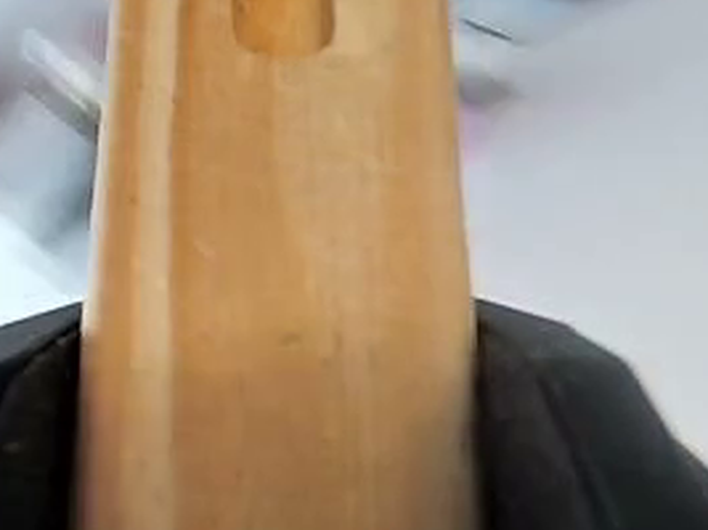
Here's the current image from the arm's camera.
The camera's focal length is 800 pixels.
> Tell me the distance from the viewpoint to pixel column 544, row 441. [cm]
Roughly 6.7 centimetres from the viewpoint.
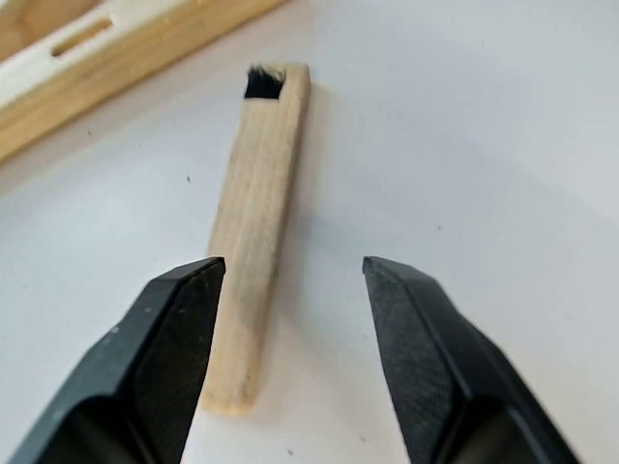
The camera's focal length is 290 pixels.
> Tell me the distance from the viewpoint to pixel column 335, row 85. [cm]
Roughly 14.9 centimetres from the viewpoint.
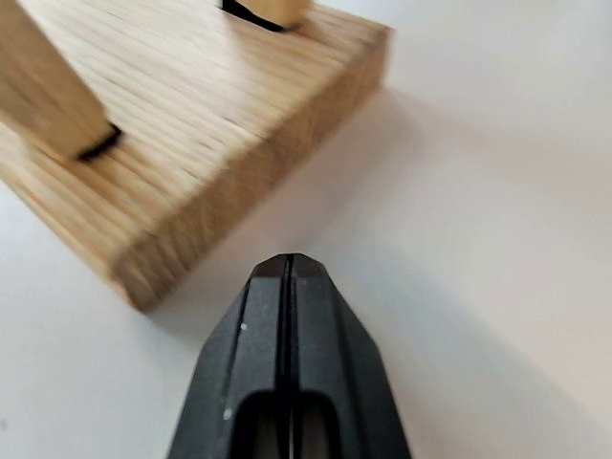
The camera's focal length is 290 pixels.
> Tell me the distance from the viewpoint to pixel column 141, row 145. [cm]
Roughly 9.8 centimetres from the viewpoint.
